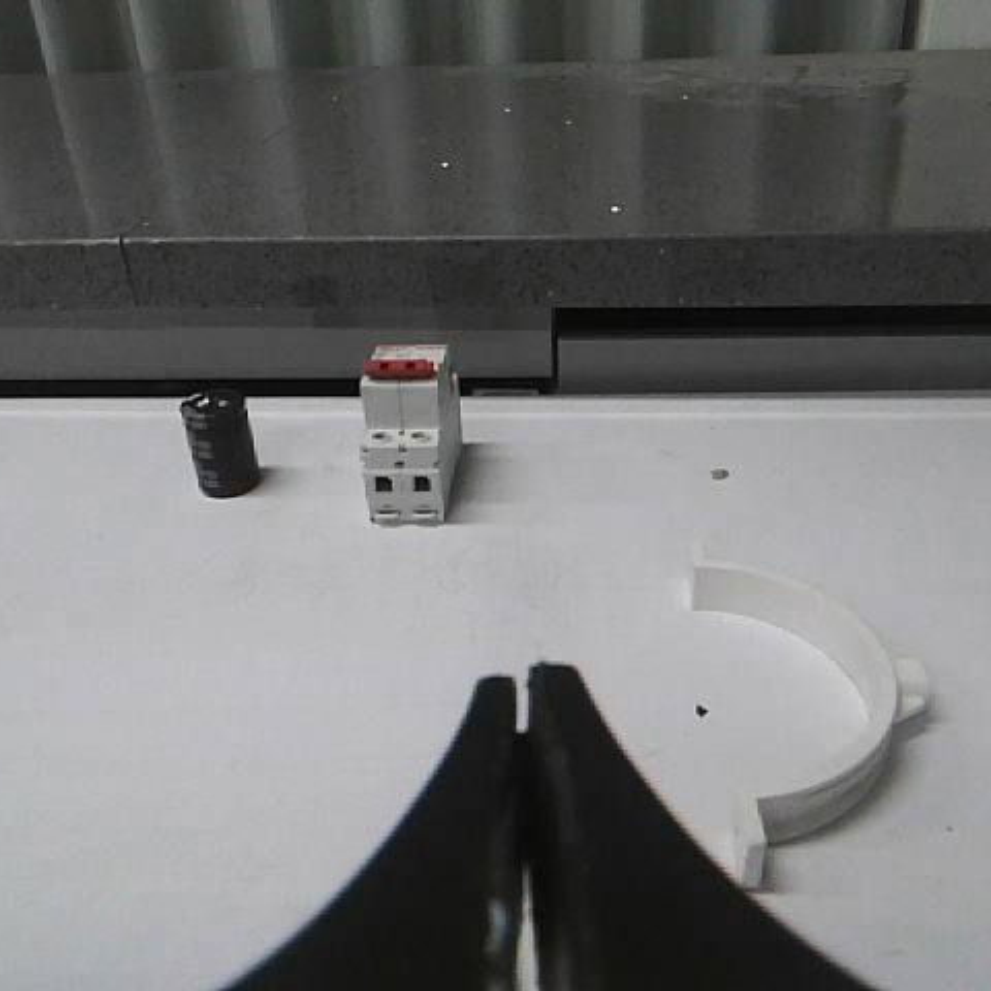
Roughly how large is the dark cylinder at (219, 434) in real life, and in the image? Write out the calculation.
Physical size ≈ 5.2 cm
Edge pixels: (209, 390), (233, 494)
Size in pixels = √((233 - 209)² + (494 - 390)²) = 107 px
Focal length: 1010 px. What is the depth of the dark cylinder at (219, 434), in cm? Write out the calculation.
Distance from the camera = focal length · physical size / size in pixels = 1010 · 5.2 / 107 = 49.1 cm
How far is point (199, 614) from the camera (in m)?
0.420
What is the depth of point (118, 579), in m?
0.444
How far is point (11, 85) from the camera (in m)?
1.005
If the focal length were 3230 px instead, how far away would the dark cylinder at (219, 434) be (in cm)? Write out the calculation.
Distance from the camera = focal length · physical size / size in pixels = 3230 · 5.2 / 107 = 157.0 cm
